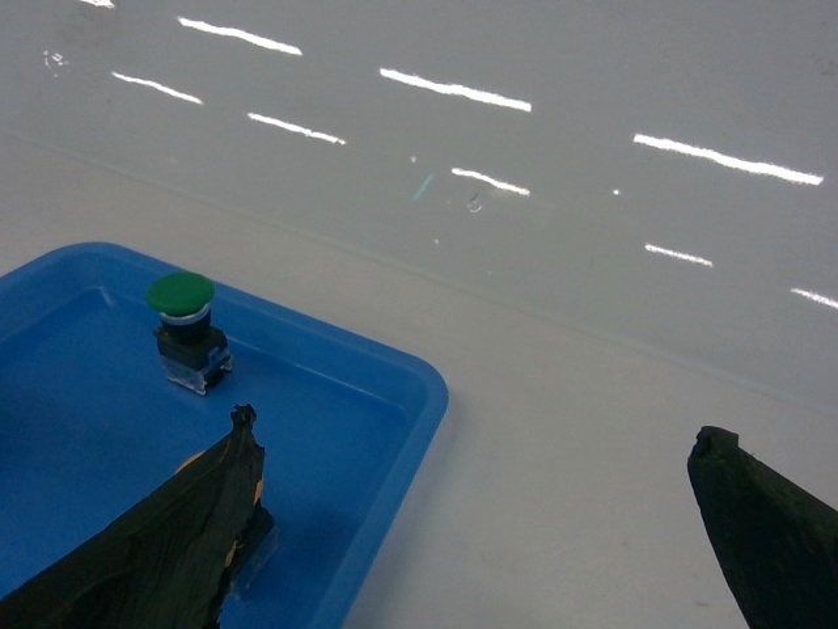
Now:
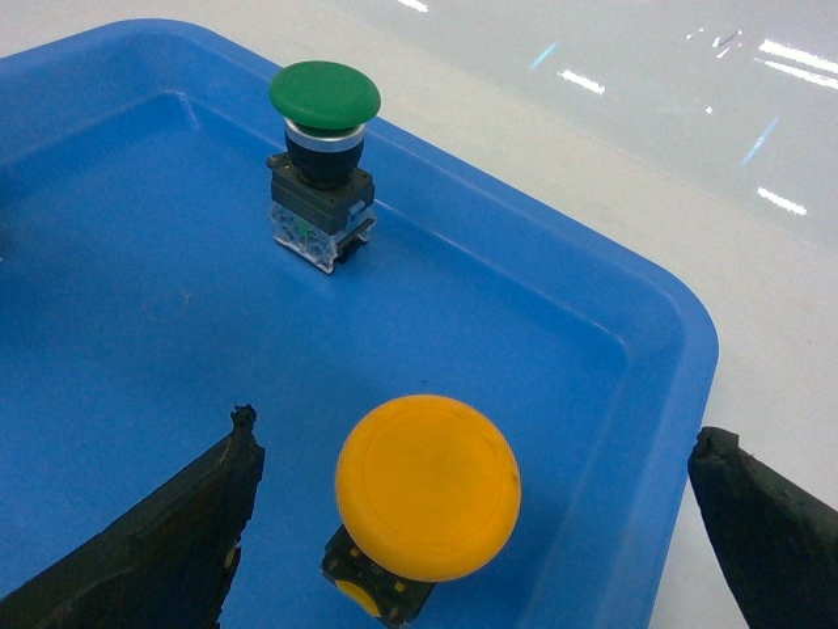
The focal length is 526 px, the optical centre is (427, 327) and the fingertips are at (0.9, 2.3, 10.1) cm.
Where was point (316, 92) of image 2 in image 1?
[173, 293]
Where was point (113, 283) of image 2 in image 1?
[54, 423]
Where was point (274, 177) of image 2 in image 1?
[158, 341]
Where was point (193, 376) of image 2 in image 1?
[109, 474]
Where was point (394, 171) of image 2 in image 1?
[247, 321]
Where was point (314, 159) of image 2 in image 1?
[179, 329]
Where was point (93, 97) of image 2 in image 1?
[40, 300]
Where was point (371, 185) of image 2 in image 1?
[222, 336]
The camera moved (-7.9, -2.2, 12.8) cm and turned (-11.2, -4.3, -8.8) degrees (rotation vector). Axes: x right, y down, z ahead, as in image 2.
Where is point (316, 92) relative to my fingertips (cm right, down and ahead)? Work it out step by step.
Same point in image 1: (173, 293)
Lens distortion: small
Without the rotation = (173, 293) rotated by (11.2, 4.3, 8.8) degrees = (227, 154)
Disparity in x = 227 − 316 = -89 px
Pixels from centre = 227 − 427 = -200 px
Depth = (focal length × move right − pixels from centre × move ahead) ÷ disparity = (526 × (-7.9) − (-200) × 12.8) ÷ (-89) = (-4155.4 − (-2560)) ÷ (-89) = -1595.4 ÷ (-89) = 17.9 cm
Right of the camera = (x − centre x) × depth ÷ focal length = (316 − 427) × 17.9 ÷ 526 = -3.8 cm
Down from the camera = (y − centre y) × depth ÷ focal length = (92 − 327) × 17.9 ÷ 526 = -8.0 cm
Offset = (right, down, depth) − fingertips = (-3.8, -8.0, 17.9) − (0.9, 2.3, 10.1) = (-4.7, -10.3, 7.8) cm
Between the fingers? no
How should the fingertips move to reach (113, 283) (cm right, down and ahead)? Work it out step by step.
Same point in image 1: (54, 423)
Lens distortion: small, but the point shifts too little to triangulate reliably
Estimated depth ≈ 20.6 cm
Right of the camera = (x − centre x) × depth ÷ focal length = (113 − 427) × 20.6 ÷ 526 = -12.3 cm
Down from the camera = (y − centre y) × depth ÷ focal length = (283 − 327) × 20.6 ÷ 526 = -1.7 cm
Offset = (right, down, depth) − fingertips = (-12.3, -1.7, 20.6) − (0.9, 2.3, 10.1) = (-13.2, -4.0, 10.5) cm
Between the fingers? no
